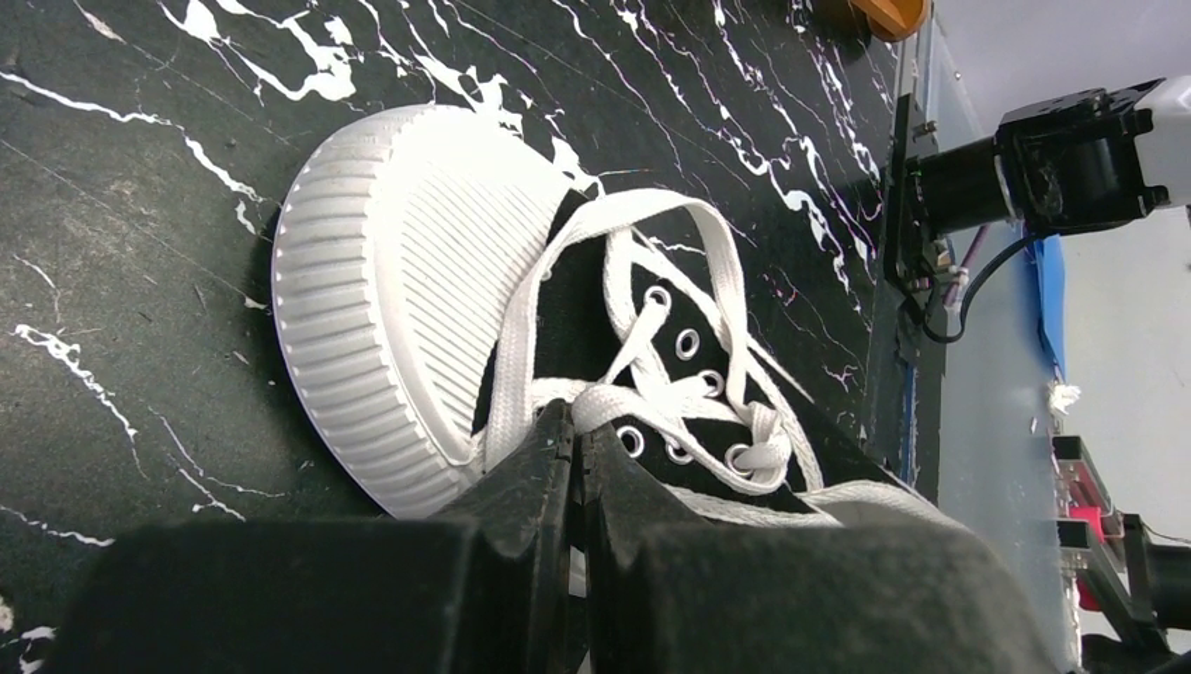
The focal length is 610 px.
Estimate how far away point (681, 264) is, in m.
0.252
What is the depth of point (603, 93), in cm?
23.4
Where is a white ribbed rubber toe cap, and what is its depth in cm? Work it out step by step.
Position in the image: (423, 200)
Edge pixels: (343, 462), (454, 109)
Apparent span = sqrt((454 - 343)^2 + (462 - 109)^2) = 370 px
Physical span: about 8.1 cm
Distance = focal length * physical span / apparent span = 610 * 8.1 / 370 = 13.4 cm
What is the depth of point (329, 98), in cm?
15.6
